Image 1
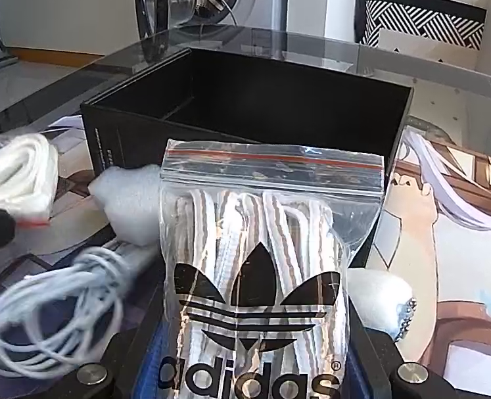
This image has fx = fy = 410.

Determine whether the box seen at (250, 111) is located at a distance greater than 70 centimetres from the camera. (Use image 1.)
No
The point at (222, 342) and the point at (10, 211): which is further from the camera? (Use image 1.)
The point at (10, 211)
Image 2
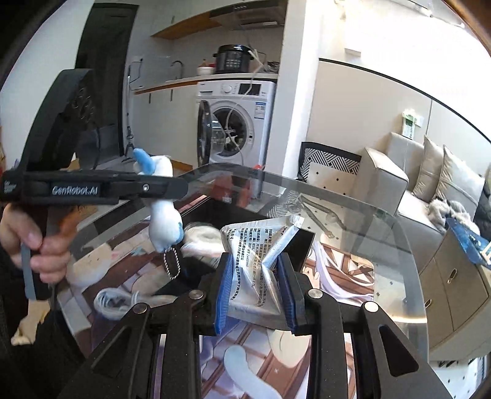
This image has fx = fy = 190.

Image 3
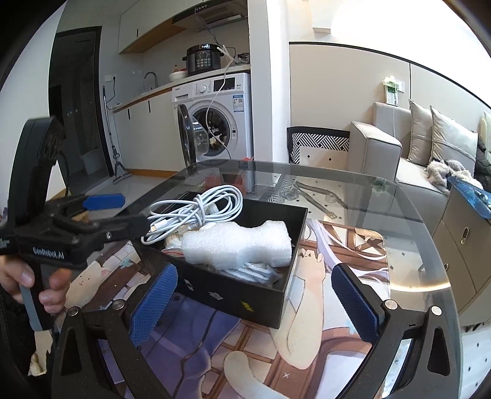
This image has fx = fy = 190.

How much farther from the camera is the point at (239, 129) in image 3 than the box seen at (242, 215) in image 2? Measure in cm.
81.9 centimetres
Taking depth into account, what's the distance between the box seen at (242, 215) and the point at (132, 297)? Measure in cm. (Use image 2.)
19.3 centimetres
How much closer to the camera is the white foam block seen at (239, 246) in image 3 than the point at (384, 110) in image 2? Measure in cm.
93.3 centimetres
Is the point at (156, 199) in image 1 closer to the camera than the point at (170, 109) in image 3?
Yes
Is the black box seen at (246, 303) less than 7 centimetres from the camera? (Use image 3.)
No
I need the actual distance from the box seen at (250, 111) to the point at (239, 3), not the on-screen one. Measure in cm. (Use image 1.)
102.2 centimetres
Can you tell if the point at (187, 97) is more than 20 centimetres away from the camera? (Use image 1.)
Yes
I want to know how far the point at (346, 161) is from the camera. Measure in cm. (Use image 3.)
142.9 centimetres
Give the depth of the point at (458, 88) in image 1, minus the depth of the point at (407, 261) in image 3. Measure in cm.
27.5 centimetres
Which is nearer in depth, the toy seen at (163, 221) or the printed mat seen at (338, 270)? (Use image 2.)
The toy
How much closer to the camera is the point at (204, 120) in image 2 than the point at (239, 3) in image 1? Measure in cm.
24.0 centimetres
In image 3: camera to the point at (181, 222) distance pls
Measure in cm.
18.1 centimetres
